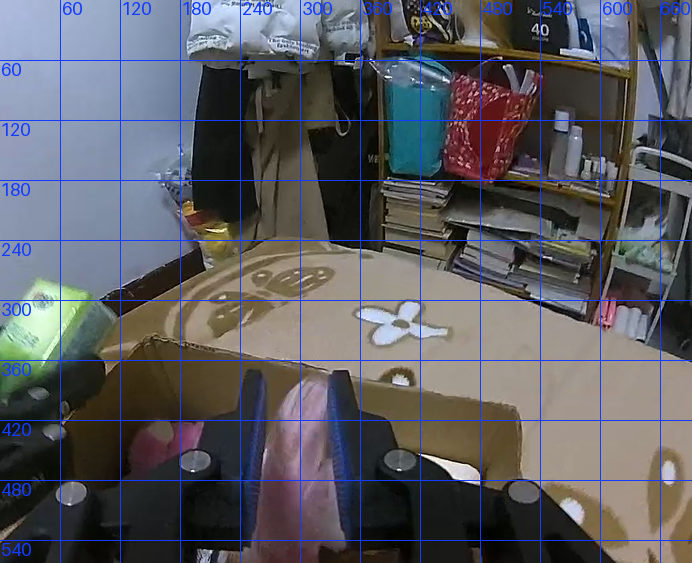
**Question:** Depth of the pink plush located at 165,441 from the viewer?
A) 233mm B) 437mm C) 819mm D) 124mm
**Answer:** A) 233mm

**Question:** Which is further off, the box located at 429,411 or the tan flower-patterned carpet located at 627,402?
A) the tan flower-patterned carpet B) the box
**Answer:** A) the tan flower-patterned carpet

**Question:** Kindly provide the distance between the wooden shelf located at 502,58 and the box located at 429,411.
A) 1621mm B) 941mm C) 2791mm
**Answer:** B) 941mm

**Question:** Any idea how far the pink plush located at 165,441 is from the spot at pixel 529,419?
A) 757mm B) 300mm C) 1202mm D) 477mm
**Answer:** B) 300mm

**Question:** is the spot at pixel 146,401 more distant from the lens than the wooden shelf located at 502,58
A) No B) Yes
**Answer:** A) No

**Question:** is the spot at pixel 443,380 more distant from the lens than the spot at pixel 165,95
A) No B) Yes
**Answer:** A) No

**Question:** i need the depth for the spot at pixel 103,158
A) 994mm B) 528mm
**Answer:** A) 994mm

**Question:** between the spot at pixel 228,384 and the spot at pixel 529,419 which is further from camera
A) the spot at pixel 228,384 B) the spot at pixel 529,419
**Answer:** B) the spot at pixel 529,419

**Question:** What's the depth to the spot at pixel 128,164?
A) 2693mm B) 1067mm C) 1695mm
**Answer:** B) 1067mm

